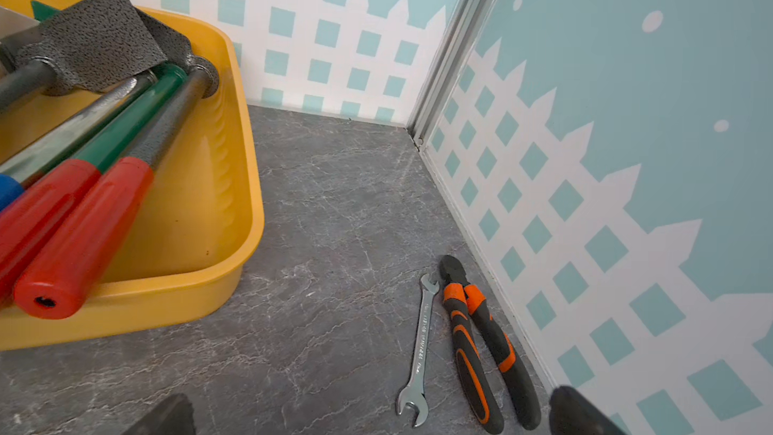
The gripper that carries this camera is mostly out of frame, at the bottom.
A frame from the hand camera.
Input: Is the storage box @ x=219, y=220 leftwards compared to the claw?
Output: yes
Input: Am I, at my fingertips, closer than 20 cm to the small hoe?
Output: no
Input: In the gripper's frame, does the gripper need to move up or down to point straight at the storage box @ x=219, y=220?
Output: down
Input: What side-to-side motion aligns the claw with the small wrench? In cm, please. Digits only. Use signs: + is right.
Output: 4.3
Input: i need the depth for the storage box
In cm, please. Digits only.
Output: 32.1
